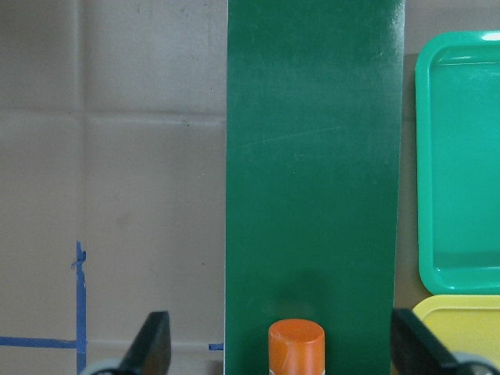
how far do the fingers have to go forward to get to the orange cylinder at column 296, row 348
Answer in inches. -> 4.3 inches
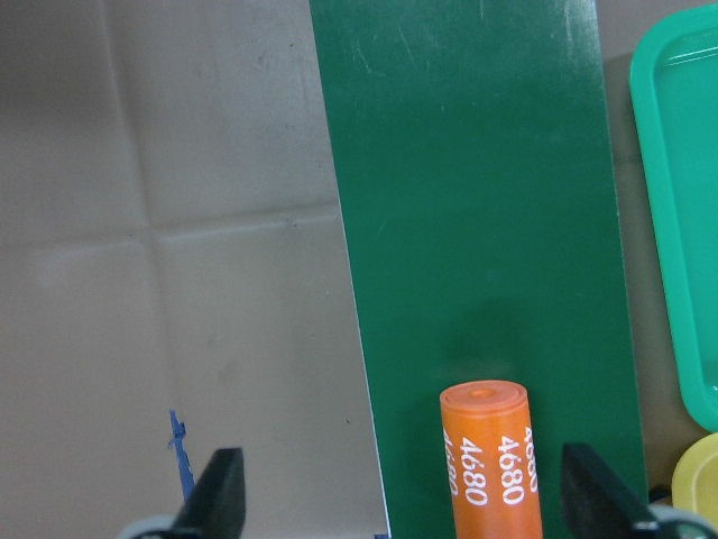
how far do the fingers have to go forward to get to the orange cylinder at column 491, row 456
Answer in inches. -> 2.8 inches
